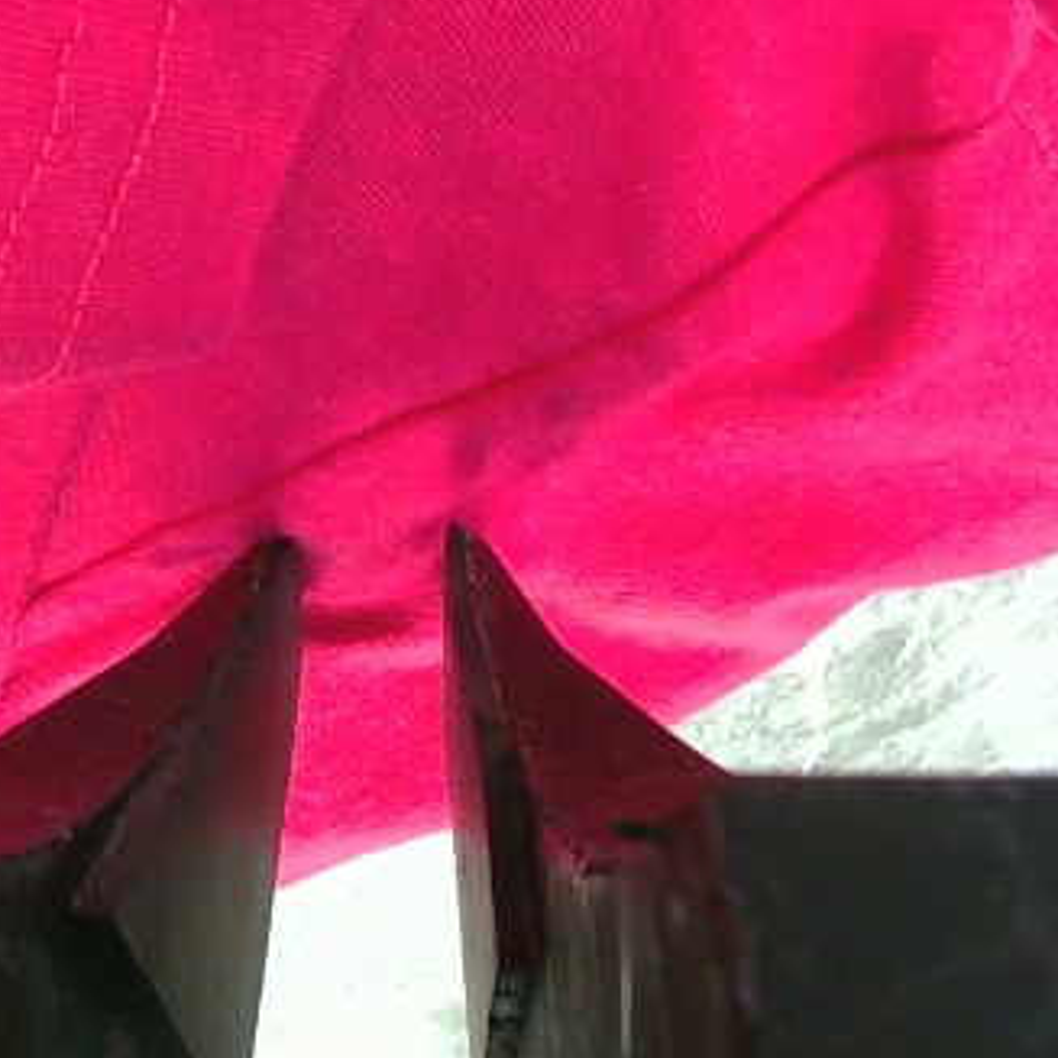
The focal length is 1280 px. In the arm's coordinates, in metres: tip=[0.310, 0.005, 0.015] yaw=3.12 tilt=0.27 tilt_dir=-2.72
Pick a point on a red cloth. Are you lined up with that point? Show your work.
Red cloth: pixel (11, 124)
Where the gripper would land: (368, 565)
Gap right in the picture ≈ -0.026 m
Gap up in the picture ≈ 0.064 m
Picture right, in the arm's axes = (cos(yaw), sin(yaw)) = (cos(3.12), sin(3.12)) = (-1.000, 0.022)
Picture up, in the arm's axes = (-sin(yaw), cos(yaw)) = (-0.022, -1.000)
Move = gap right · picture right + gap up · picture up = -0.026 · (-1.000, 0.022) + 0.064 · (-0.022, -1.000) = (0.025, -0.065) m
Target = tip + move = (0.310, 0.005) + (0.025, -0.065) = (0.335, -0.060) m
Distance to move = √(0.025² + (-0.065)²) = 0.070 m
Lined up (within 0.02 m)? 0.070 ≥ 0.02, so no
